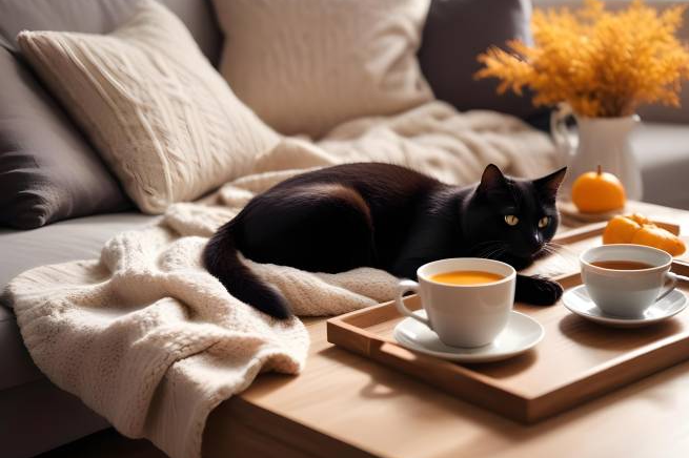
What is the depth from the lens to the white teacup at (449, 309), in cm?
109.0
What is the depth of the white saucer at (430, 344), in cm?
113.7
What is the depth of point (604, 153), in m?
2.02
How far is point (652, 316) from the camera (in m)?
1.24
